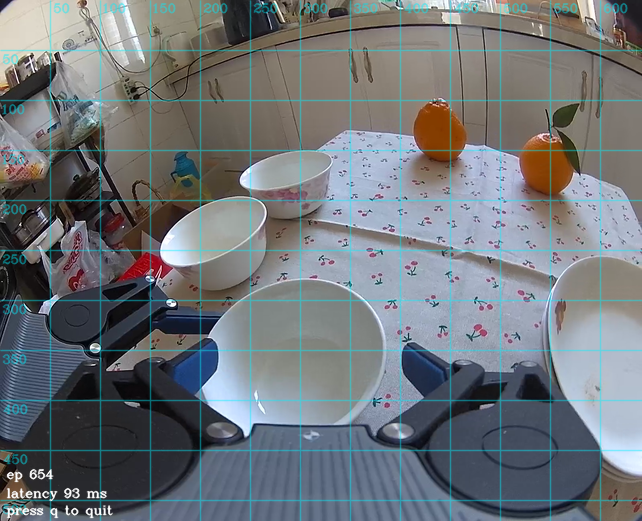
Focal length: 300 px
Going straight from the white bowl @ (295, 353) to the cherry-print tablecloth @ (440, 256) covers 17 cm.
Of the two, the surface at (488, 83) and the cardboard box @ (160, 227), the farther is the cardboard box @ (160, 227).
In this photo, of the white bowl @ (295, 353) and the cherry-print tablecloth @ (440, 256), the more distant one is the cherry-print tablecloth.
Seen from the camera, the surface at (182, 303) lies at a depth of 28 cm.
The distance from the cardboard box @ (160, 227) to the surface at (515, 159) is 110 cm.
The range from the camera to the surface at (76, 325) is 14 cm.
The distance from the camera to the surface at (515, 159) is 37 cm.
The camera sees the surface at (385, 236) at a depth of 29 cm.
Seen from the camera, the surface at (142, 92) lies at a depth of 126 cm.
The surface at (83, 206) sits 112 cm from the camera.
